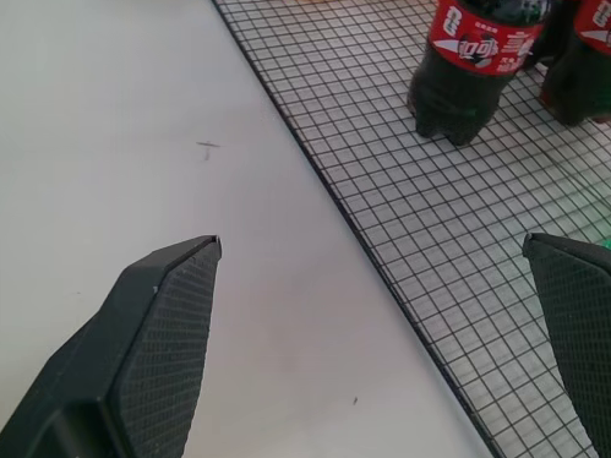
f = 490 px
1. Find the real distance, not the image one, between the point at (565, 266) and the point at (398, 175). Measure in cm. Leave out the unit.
23
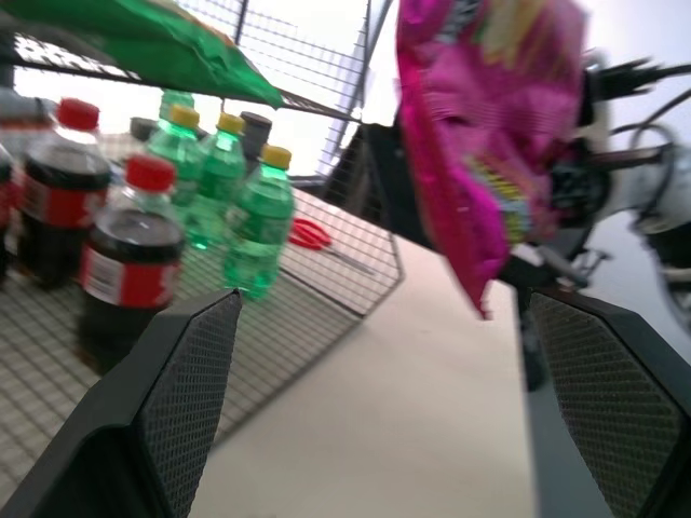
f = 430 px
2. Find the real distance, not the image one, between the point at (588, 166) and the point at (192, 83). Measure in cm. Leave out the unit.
26
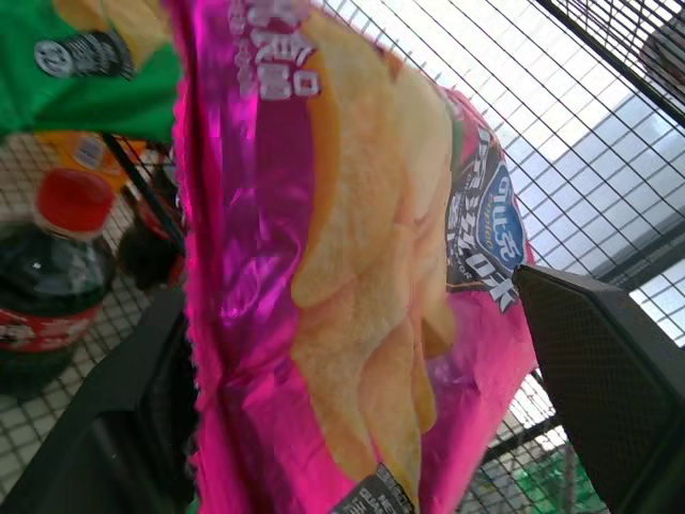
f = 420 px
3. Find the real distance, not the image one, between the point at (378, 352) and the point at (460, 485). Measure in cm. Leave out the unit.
5
